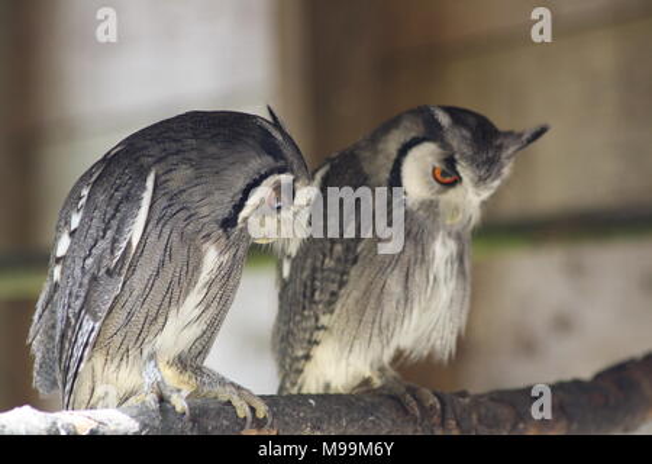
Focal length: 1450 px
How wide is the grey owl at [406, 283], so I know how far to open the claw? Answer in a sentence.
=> The grey owl at [406, 283] is approximately 12.0cm in width.
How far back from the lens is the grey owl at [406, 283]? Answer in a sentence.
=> In this image, the depth of the grey owl at [406, 283] is roughly 88.5cm.
